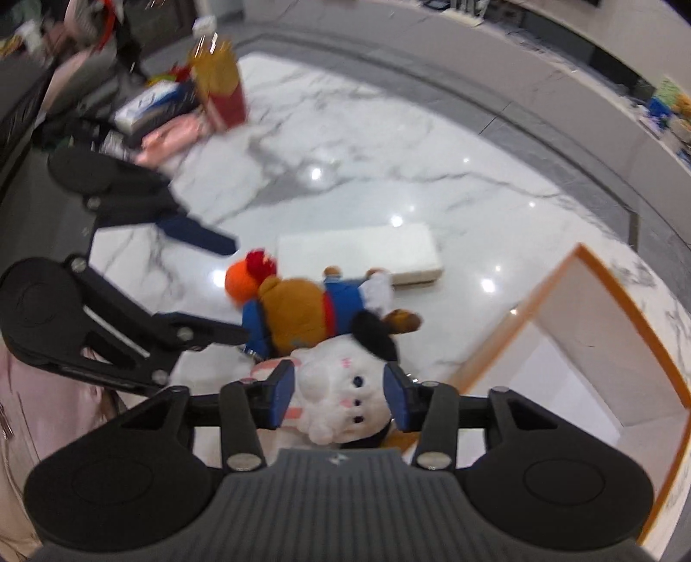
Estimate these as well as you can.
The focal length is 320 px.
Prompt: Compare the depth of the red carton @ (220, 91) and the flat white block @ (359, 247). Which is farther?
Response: My answer is the red carton.

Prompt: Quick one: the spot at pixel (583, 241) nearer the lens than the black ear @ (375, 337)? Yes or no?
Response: no

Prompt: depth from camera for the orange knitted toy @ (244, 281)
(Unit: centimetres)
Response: 26.6 cm from the camera.

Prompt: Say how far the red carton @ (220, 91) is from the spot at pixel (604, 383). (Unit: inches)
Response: Looks like 22.8 in.

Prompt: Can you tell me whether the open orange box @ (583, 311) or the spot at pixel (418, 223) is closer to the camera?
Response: The open orange box @ (583, 311) is nearer.

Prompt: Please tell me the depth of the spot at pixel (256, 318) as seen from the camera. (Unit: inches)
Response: 9.3 in.

